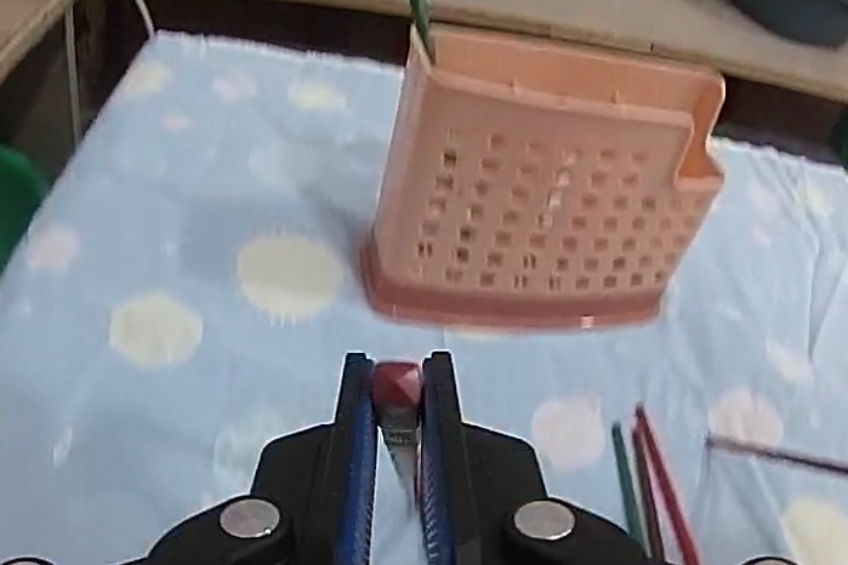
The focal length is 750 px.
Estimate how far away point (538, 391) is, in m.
0.38
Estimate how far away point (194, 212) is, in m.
0.44
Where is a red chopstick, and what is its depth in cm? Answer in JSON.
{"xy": [648, 440], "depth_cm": 36.1}
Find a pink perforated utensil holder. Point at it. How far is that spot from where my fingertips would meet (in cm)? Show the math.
Where the fingertips would meet: pixel (396, 373), depth ≈ 13.1 cm
Pink perforated utensil holder: pixel (547, 177), depth ≈ 35.7 cm
Forward = object depth - fingertip depth = 35.7 - 13.1 = 22.6 cm
Right of the fingertips ≈ 7.3 cm
Down from the fingertips ≈ -3.5 cm
Distance = √(forward² + right² + down²) = √(22.6² + 7.3² + (-3.5)²) = 24.0 cm
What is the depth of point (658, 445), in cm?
36.2
